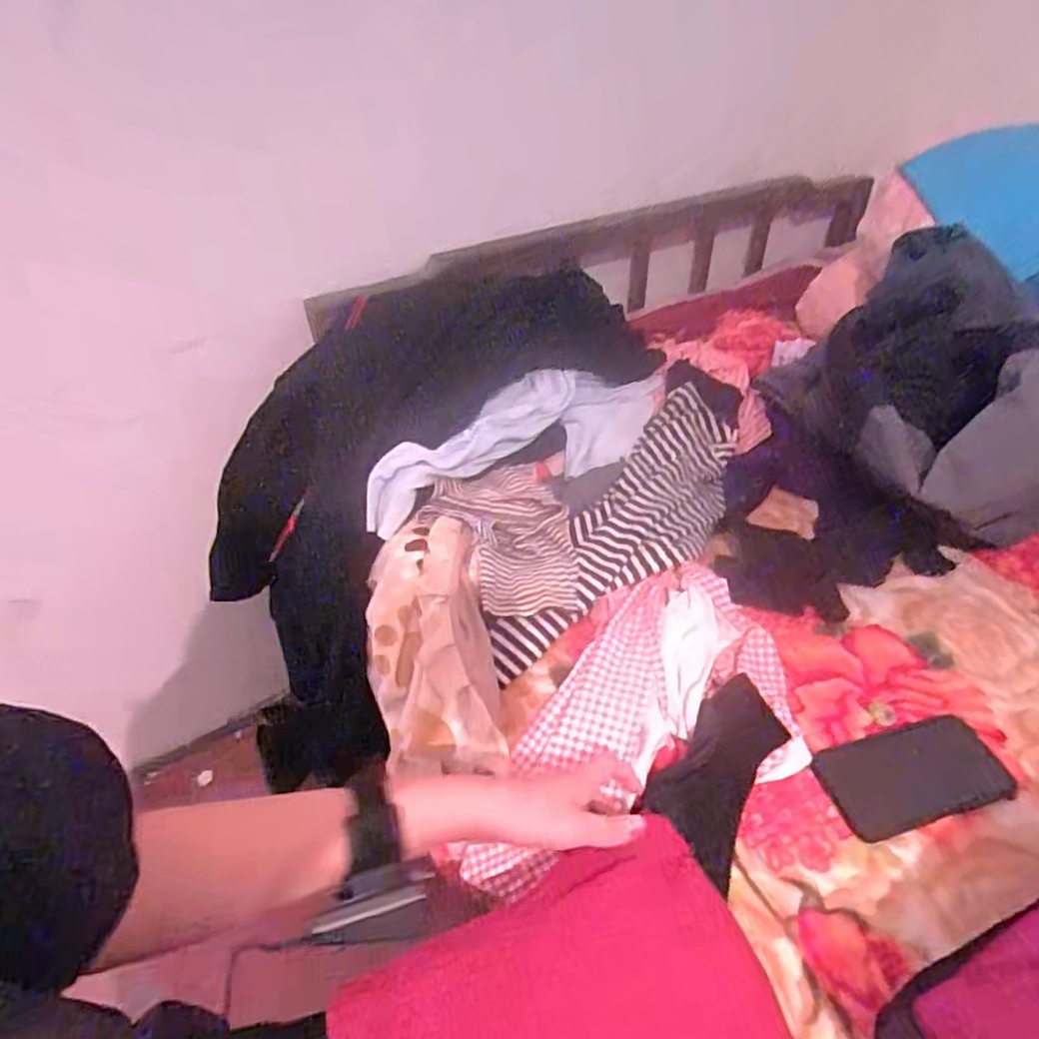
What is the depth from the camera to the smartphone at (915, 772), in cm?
57.9
